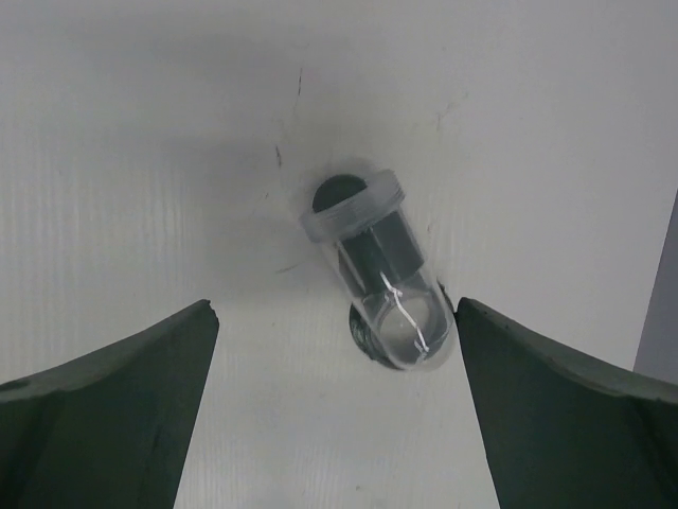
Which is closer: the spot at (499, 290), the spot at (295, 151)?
the spot at (295, 151)
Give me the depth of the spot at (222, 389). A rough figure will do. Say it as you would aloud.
twenty-eight centimetres
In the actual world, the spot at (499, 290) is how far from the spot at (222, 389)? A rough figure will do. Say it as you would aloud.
twenty-one centimetres
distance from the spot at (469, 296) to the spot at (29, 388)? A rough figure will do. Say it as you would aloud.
twenty-seven centimetres
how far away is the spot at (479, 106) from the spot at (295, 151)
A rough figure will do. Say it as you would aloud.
twelve centimetres
